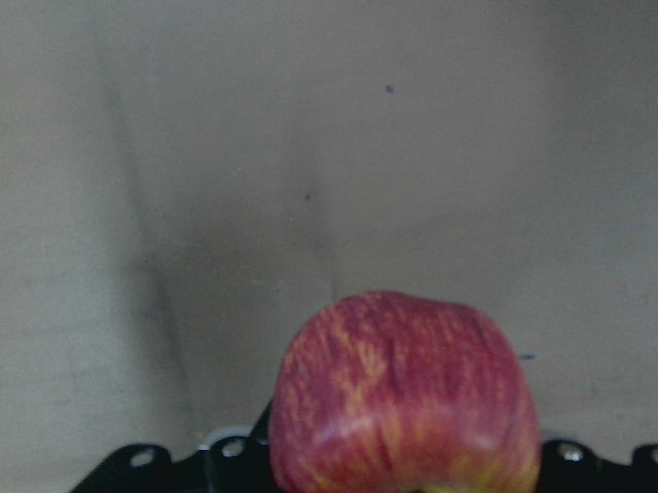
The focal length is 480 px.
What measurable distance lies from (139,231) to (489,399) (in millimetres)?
123

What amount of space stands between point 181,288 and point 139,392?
1.79 inches

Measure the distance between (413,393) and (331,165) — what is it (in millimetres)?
81

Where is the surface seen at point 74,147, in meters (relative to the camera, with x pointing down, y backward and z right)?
(-0.033, -0.158, -0.087)

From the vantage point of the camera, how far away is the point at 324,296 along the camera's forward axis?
16.8 cm

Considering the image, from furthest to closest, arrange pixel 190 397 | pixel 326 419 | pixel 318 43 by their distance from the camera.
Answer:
1. pixel 190 397
2. pixel 318 43
3. pixel 326 419

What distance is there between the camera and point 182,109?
0.155 m

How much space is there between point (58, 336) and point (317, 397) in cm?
11.9

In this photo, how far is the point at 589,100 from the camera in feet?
0.495

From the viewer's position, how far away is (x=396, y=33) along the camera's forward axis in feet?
0.485

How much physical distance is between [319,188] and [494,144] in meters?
0.058

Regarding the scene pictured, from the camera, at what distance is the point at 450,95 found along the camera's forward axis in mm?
152

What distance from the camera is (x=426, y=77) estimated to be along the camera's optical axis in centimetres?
15.1

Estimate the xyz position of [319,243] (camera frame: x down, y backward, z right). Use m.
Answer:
(-0.001, -0.164, -0.006)

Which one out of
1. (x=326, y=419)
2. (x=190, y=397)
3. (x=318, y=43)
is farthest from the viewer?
(x=190, y=397)

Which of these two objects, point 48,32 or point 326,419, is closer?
point 326,419

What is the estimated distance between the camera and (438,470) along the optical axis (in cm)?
10.1

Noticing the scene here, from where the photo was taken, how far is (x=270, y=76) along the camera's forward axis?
0.152 m

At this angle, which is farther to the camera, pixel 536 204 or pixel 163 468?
pixel 536 204

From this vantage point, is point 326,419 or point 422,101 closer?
point 326,419

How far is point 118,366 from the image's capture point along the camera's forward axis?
17.6 centimetres

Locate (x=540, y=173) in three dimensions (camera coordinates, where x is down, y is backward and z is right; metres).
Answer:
(-0.024, -0.156, 0.066)

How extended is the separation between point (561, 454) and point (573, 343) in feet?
0.234
